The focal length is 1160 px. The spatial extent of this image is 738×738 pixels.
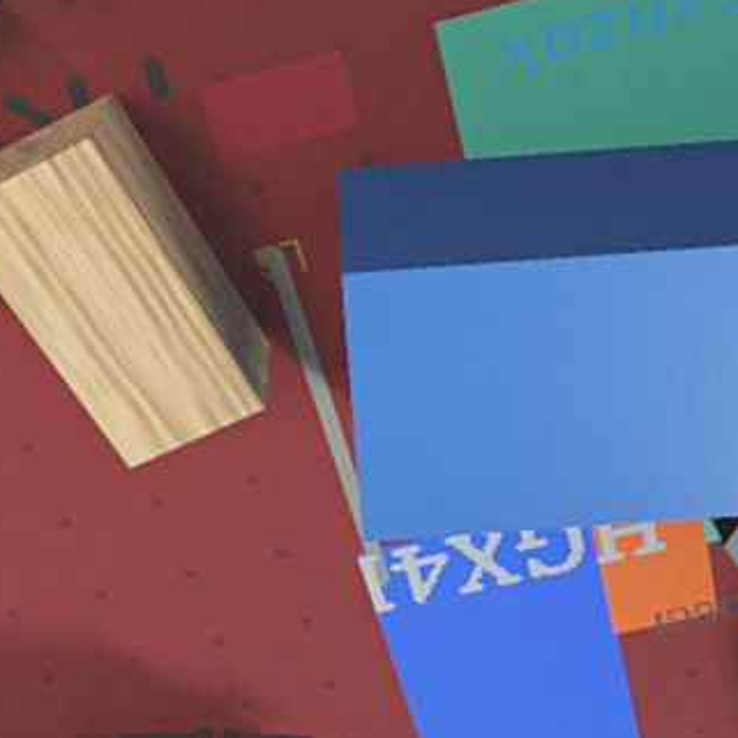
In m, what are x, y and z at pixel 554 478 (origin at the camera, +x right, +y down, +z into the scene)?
(0.023, 0.014, 0.145)

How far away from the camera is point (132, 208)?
140 mm

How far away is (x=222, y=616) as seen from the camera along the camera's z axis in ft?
0.646

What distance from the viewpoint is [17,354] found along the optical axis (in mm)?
169

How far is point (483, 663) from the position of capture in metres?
0.205

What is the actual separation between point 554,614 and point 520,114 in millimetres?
89

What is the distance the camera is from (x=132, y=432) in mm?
156

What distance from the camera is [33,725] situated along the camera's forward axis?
209mm

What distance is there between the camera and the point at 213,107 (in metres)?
0.151

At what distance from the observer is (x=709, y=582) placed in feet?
0.647

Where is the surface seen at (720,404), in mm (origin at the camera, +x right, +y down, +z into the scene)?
(42, 4, 140)
